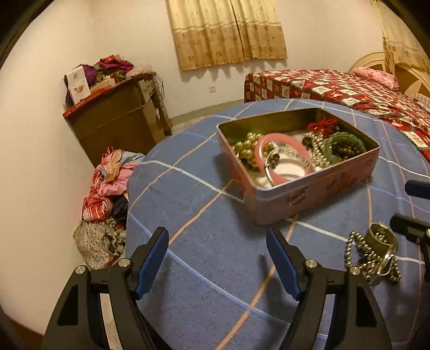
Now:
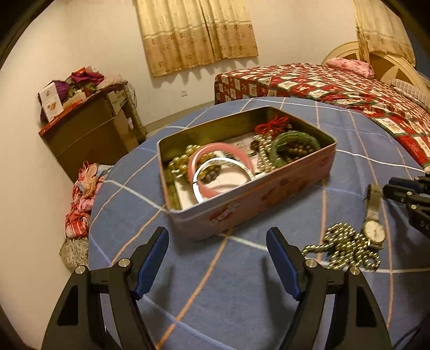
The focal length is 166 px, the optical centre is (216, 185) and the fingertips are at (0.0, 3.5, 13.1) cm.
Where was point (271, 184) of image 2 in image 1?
[334, 175]
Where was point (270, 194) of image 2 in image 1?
[332, 185]
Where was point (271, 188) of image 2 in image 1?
[334, 179]
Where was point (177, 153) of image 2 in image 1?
[231, 141]
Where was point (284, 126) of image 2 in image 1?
[333, 127]
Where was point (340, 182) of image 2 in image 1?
[378, 184]
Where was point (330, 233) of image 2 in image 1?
[370, 229]
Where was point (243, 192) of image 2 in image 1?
[313, 180]
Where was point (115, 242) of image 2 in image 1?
[167, 223]
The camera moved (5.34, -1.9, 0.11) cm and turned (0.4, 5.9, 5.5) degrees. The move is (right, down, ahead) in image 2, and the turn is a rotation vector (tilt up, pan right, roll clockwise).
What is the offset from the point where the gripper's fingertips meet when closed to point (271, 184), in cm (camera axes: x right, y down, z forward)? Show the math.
Same point in image 1: (334, 175)
Lens distortion: too large to triangulate
Depth: about 14.3 cm
Right of the camera: about 4.9 cm
Down from the camera: about -0.1 cm
From the fingertips = (right, down, depth) - fingertips = (4.9, -0.1, 14.3) - (0.0, 3.5, 13.1) = (4.9, -3.6, 1.2) cm
If I closed now, would that point be between the fingertips? no
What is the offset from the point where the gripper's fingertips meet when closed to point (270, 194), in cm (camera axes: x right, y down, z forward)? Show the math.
Same point in image 1: (332, 185)
Lens distortion: too large to triangulate
Depth: about 15.1 cm
Right of the camera = (x - centre x) * depth / focal length = (270 - 216) * 15.1 / 166 = 4.9 cm
Down from the camera = (y - centre y) * depth / focal length = (194 - 185) * 15.1 / 166 = 0.8 cm
From the fingertips = (right, down, depth) - fingertips = (4.9, 0.8, 15.1) - (0.0, 3.5, 13.1) = (4.9, -2.7, 2.0) cm
If I closed now, would that point be between the fingertips? no
